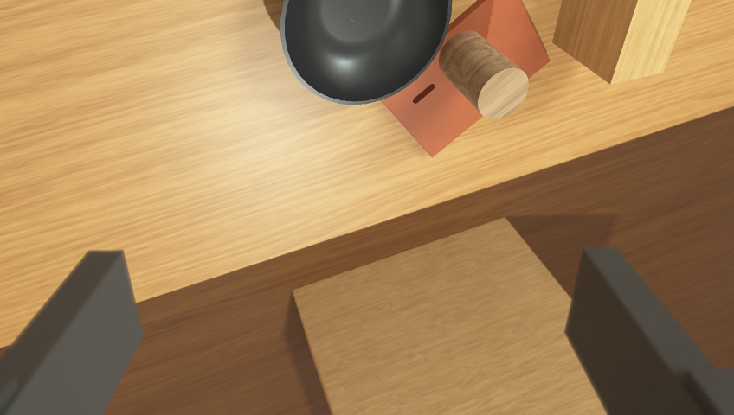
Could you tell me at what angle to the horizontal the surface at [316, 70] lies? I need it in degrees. about 50 degrees
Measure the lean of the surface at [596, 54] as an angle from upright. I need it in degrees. about 0 degrees
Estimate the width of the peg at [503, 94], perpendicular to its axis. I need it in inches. about 1.7in
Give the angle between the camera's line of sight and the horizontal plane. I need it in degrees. about 44 degrees
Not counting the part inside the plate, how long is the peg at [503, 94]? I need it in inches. about 2.7in
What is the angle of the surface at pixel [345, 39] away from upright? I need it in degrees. about 90 degrees
